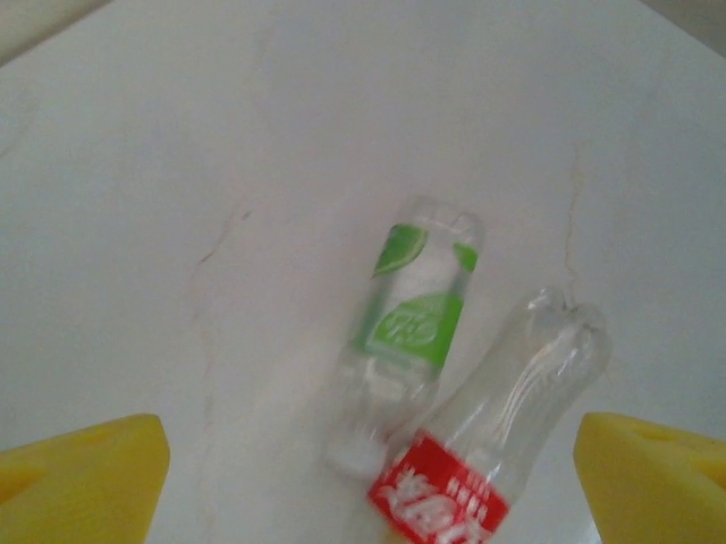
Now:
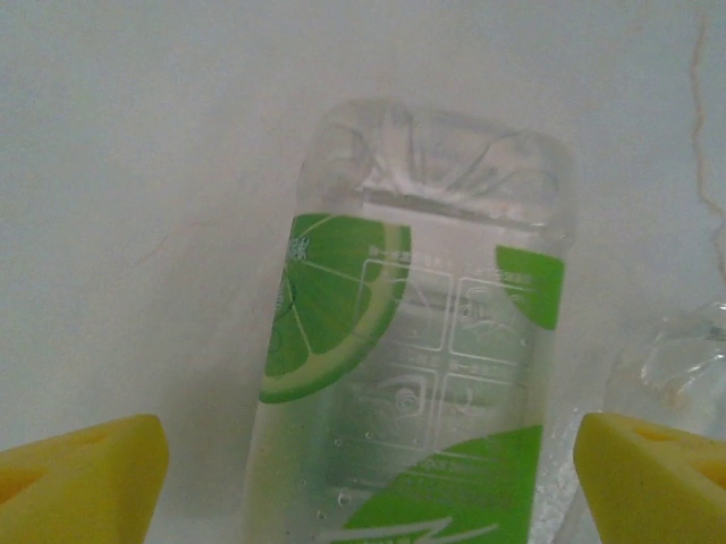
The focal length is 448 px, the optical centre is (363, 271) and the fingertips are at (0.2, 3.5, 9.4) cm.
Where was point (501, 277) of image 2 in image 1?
[454, 252]
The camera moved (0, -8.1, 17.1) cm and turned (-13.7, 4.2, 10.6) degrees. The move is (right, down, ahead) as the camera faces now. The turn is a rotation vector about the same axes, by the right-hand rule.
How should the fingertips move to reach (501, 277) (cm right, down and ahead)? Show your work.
Same point in image 1: (454, 252)
Lens distortion: small
Without the rotation = (454, 252) rotated by (13.7, -4.2, -10.6) degrees = (408, 129)
Disparity in y = 129 - 277 = -148 px
Pixels from centre = 129 - 271 = -142 px
Depth = (focal length * move down - pixels from centre * move ahead) / disparity = (448 * (-8.1) - (-142) * 17.1) / (-148) = (-3628.8 - (-2428.2)) / (-148) = -1200.6 / (-148) = 8.1 cm
Right of the camera = (x - centre x) * depth / focal length = (501 - 363) * 8.1 / 448 = 2.5 cm
Down from the camera = (y - centre y) * depth / focal length = (277 - 271) * 8.1 / 448 = 0.1 cm
From the fingertips = (right, down, depth) - fingertips = (2.5, 0.1, 8.1) - (0.2, 3.5, 9.4) = (2.3, -3.4, -1.3) cm
Between the fingers? no
